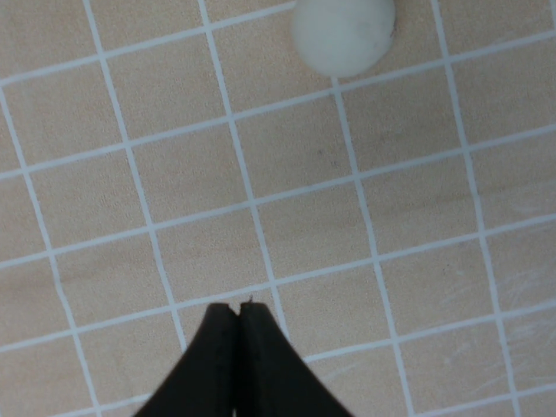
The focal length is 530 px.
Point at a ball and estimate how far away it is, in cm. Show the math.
Pixel: (342, 20)
Opposite edges: (291, 34), (393, 34)
Span in pixels = 393 - 291 = 102 px
Real span ≈ 3.7 cm
Distance from the camera = focal length * real span / span in pixels = 530 * 3.7 / 102 = 19.2 cm
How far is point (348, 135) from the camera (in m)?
0.233
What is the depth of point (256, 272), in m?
0.242
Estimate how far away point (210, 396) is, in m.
0.079
